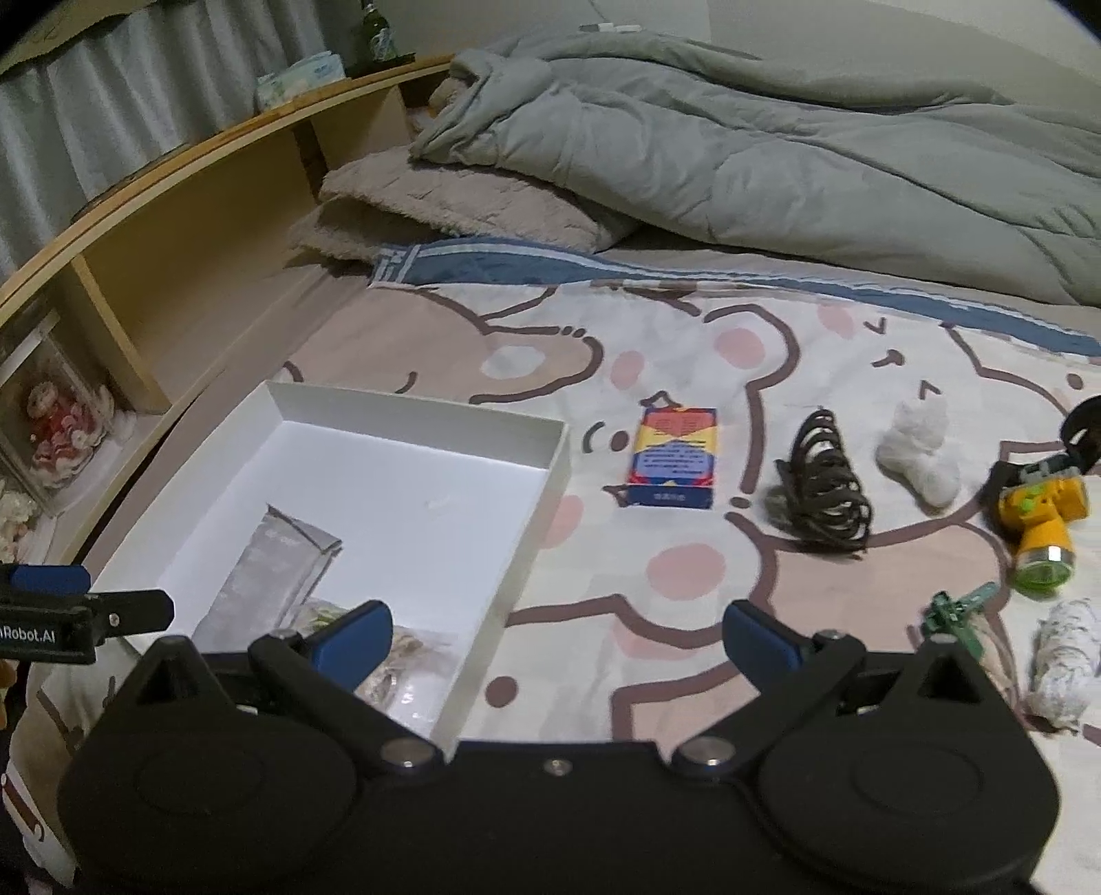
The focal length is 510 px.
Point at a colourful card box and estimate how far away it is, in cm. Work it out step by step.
Position in the image: (675, 458)
Endpoints: (633, 451), (716, 457)
Size in pixels = sqrt((716 - 633)**2 + (457 - 451)**2) = 83 px
Actual size ~ 6.0 cm
Distance = focal length * actual size / size in pixels = 510 * 6.0 / 83 = 36.9 cm
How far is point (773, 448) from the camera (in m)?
0.361
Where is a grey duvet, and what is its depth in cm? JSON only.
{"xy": [792, 152], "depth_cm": 54.7}
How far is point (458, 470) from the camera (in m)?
0.397
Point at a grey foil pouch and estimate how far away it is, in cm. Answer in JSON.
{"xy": [276, 579], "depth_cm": 30.8}
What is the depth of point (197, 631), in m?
0.288
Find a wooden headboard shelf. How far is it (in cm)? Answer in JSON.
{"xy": [173, 228], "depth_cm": 62.8}
